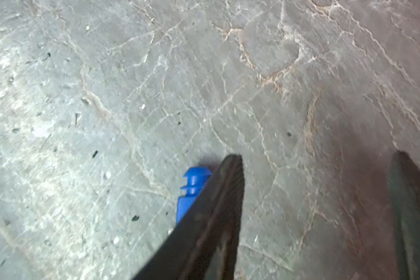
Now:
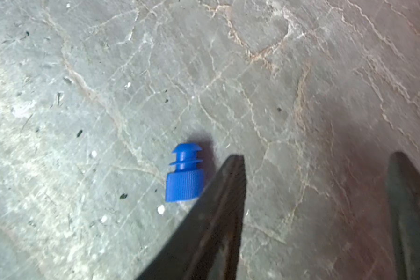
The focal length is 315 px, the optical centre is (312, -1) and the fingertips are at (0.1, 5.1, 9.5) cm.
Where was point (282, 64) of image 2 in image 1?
[292, 88]
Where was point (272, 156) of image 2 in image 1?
[282, 182]
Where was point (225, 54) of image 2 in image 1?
[236, 77]
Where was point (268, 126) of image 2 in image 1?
[277, 151]
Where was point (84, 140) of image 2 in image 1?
[99, 161]
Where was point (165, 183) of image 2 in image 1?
[176, 206]
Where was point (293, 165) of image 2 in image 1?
[302, 192]
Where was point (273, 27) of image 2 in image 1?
[284, 51]
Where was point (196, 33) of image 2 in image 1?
[208, 56]
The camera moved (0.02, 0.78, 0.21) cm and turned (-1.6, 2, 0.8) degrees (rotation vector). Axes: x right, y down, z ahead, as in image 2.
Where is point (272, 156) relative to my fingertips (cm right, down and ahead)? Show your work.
In image 1: (282, 182)
Lens distortion: small, but non-square pixels can throw off triangulation
Depth: about 15.4 cm
Right of the camera: about -1.9 cm
Down from the camera: about 7.2 cm
Offset = (right, down, depth) - fingertips = (-1.9, 7.2, 15.4) - (0.1, 5.1, 9.5) = (-2.0, 2.1, 5.9) cm
Is that point where the fingertips would close? no
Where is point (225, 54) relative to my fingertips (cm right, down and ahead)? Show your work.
In image 1: (236, 77)
Lens distortion: small, but non-square pixels can throw off triangulation
Depth: about 16.2 cm
Right of the camera = (x - centre x) * depth / focal length = (225 - 312) * 16.2 / 315 = -4.5 cm
Down from the camera = (y - centre y) * depth / focal length = (54 - (-1)) * 16.2 / 315 = 2.8 cm
Offset = (right, down, depth) - fingertips = (-4.5, 2.8, 16.2) - (0.1, 5.1, 9.5) = (-4.6, -2.3, 6.7) cm
Is that point where the fingertips would close? no
